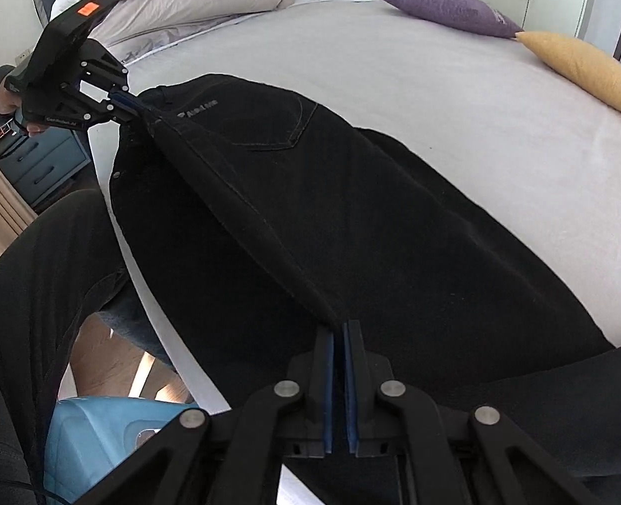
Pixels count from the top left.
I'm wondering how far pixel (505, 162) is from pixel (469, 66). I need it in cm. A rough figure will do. 35
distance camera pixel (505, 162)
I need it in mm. 302
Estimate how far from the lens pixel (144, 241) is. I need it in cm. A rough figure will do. 21
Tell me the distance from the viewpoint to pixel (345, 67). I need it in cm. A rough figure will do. 48
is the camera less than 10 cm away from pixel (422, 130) Nope
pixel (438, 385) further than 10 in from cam Nope
